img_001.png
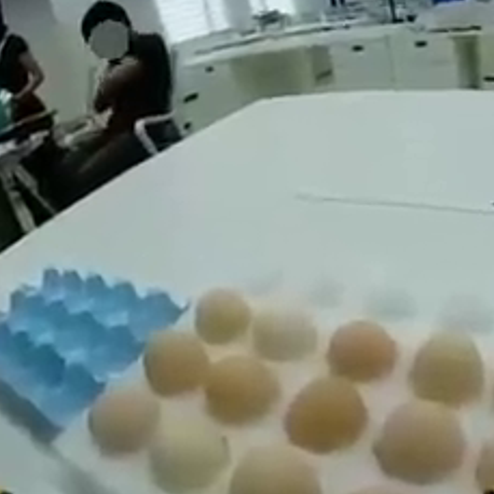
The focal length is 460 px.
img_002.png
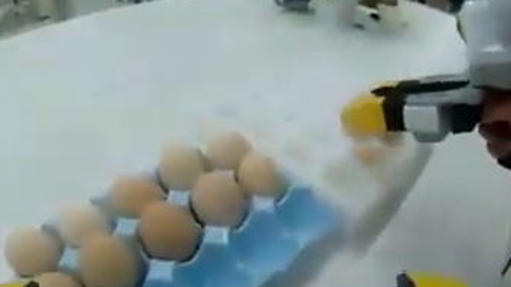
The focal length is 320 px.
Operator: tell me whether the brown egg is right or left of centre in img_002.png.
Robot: Left
